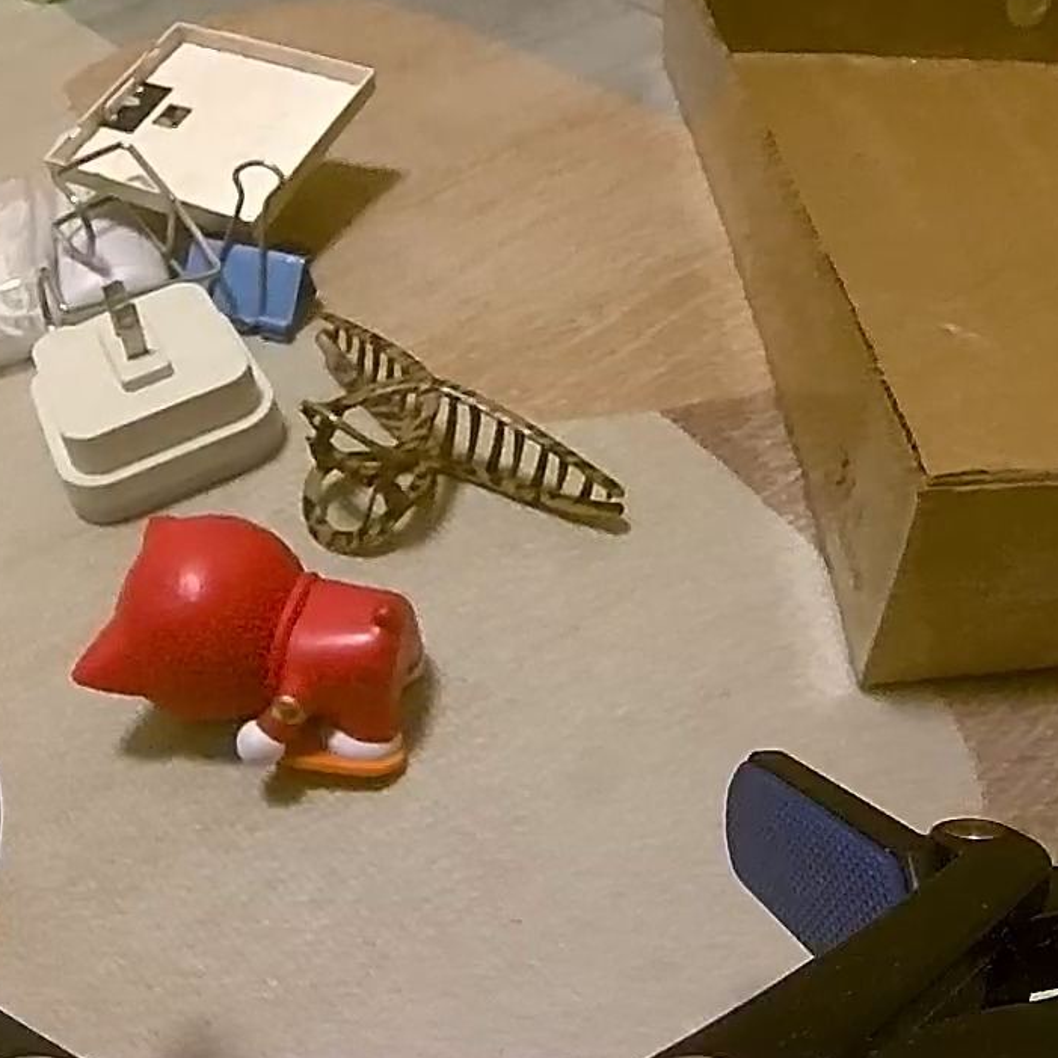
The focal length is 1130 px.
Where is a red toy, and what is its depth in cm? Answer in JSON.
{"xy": [218, 627], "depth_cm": 23.3}
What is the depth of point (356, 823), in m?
0.235
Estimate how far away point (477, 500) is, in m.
0.296
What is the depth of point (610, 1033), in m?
0.195
